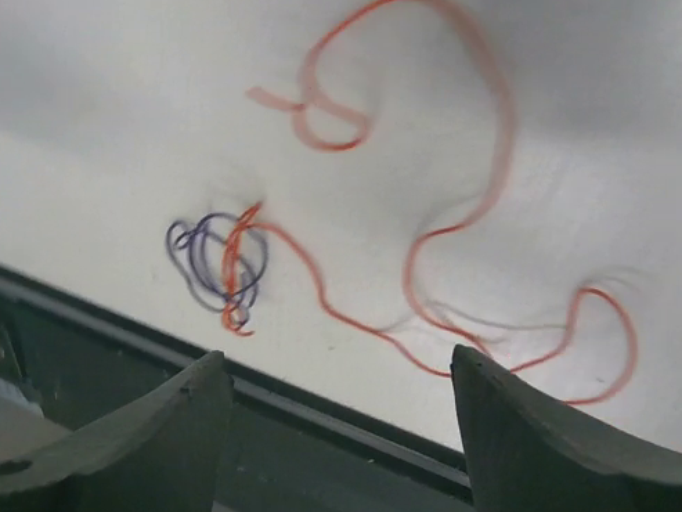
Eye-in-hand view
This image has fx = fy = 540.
Q1. is pixel (440, 204) nearer to camera compared to pixel (415, 431)
(Y/N)
A1. Y

Q2. I need the actual distance from pixel (358, 372) to pixel (477, 85), not the on-screen one. (in cm)
A2. 16.5

Q3. Check whether the distance from the camera to pixel (477, 85) is below 10 cm. (Y/N)
A3. N

